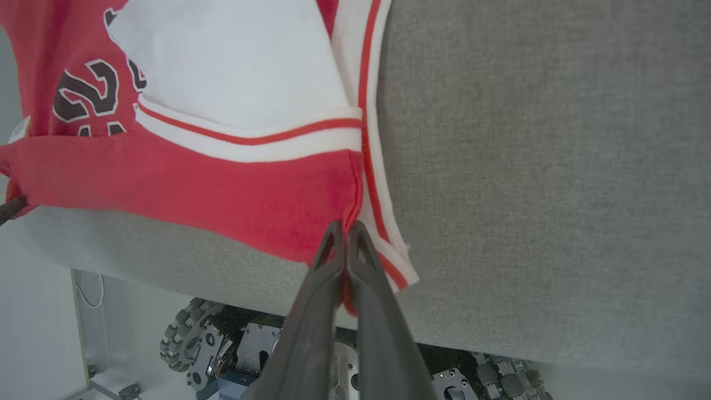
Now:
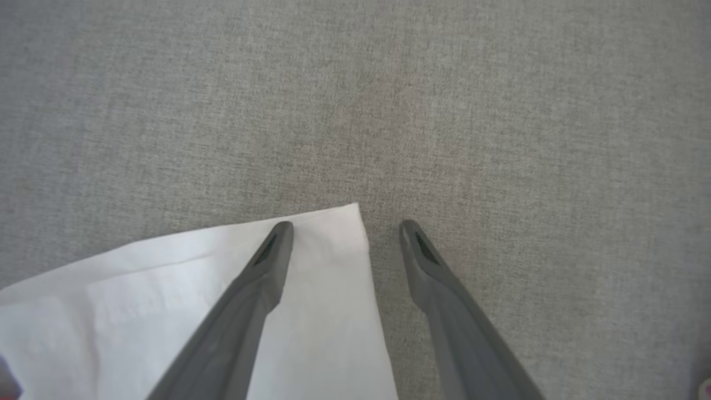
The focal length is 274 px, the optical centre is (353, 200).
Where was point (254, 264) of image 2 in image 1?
on the gripper
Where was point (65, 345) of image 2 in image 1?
out of view
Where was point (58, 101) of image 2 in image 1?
out of view
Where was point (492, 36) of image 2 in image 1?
out of view
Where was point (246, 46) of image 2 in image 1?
out of view
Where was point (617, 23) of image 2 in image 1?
out of view
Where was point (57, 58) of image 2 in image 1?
out of view
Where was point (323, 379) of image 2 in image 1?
out of view
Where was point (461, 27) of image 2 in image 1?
out of view
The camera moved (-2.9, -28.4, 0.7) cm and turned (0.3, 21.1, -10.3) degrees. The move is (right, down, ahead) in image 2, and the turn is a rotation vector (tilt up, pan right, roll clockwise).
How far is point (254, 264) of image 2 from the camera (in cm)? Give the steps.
Match in image 1: it moves with the camera, so can't triangulate
Depth by eye ≈ 8.3 cm
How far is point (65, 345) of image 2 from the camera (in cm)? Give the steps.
Match in image 1: out of view, so can't triangulate
Depth by eye ≈ 9.4 cm
